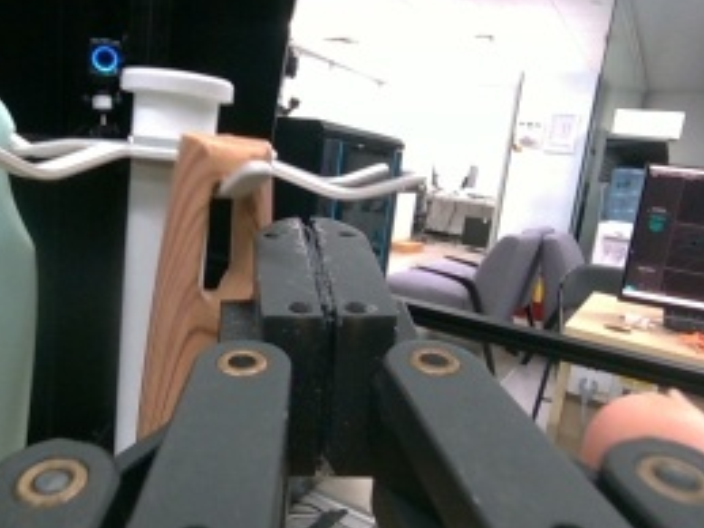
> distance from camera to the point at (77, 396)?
139cm
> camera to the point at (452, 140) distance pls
484cm
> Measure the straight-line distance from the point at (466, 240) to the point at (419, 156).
78cm
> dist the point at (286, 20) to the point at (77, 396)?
102cm
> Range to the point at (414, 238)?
510cm
